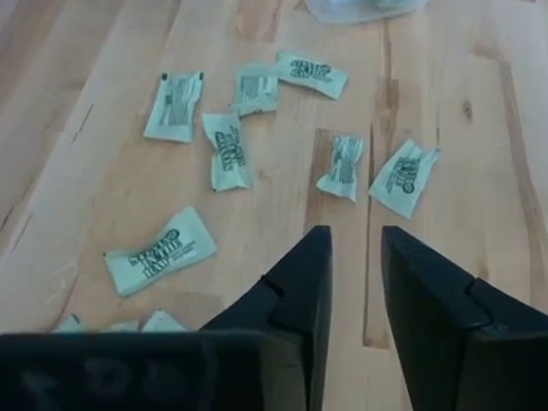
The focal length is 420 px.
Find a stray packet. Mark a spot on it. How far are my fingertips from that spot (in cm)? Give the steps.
Where the fingertips would meet: pixel (366, 248), depth ≈ 10.9 cm
Stray packet: pixel (398, 186), depth ≈ 30.7 cm
Ahead = object depth − fingertip depth = 30.7 − 10.9 = 19.8 cm
Right of the fingertips ≈ 4.2 cm
Down from the fingertips ≈ -1.2 cm
Distance = √(ahead² + right² + down²) = √(19.8² + 4.2² + (-1.2)²) = 20.3 cm
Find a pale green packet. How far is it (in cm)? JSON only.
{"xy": [182, 248], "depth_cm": 26.5}
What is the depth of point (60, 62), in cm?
32.0
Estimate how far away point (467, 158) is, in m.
0.33
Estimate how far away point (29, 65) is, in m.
0.32
